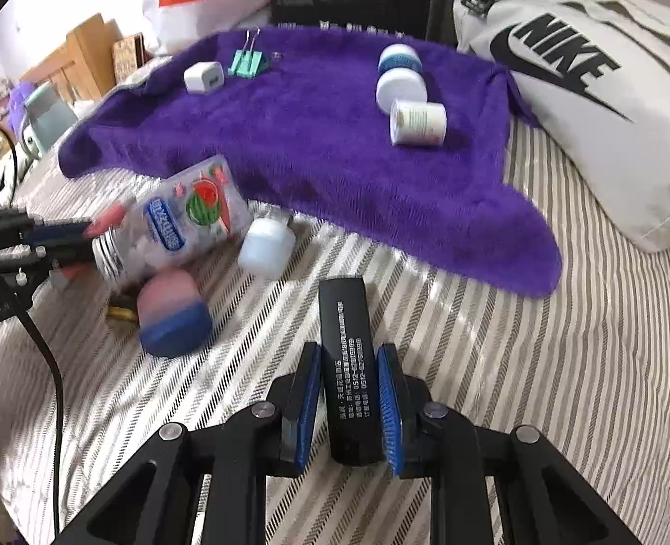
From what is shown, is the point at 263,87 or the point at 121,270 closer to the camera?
the point at 121,270

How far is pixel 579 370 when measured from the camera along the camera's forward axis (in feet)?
0.365

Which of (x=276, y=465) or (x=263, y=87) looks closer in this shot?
(x=276, y=465)

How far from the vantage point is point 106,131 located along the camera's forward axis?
0.571 ft

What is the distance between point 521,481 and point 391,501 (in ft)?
0.225

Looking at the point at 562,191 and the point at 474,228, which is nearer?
the point at 474,228

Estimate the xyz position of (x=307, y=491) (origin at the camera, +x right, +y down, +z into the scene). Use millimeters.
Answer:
(-12, 87, 99)

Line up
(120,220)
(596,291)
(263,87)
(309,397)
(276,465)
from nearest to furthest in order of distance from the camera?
(276,465)
(309,397)
(596,291)
(120,220)
(263,87)

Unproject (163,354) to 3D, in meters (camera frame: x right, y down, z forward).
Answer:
(-0.078, 0.036, 0.119)

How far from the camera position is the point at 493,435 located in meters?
0.064

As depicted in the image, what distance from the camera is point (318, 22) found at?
28.7 centimetres

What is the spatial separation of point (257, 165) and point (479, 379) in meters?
0.142

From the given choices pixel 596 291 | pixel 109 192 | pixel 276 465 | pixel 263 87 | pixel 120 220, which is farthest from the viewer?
pixel 263 87

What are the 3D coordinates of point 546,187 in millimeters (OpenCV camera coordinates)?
(147, -60, 170)

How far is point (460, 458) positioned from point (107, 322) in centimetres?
17.9

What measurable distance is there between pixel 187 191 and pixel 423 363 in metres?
0.131

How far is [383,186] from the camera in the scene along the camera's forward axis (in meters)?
0.120

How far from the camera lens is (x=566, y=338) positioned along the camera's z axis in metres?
0.120

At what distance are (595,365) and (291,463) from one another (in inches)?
6.10

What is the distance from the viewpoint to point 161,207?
0.401 feet

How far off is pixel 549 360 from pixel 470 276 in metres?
0.060

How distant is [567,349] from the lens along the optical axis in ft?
0.385

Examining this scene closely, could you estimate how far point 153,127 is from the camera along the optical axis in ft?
0.721
